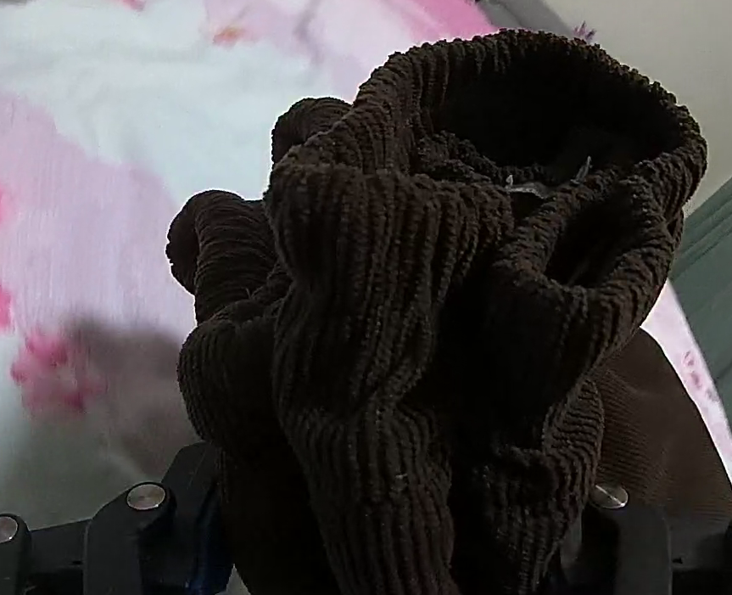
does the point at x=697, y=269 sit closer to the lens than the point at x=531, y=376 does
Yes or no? No
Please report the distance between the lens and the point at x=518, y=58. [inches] 3.7
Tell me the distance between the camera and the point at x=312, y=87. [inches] 17.1
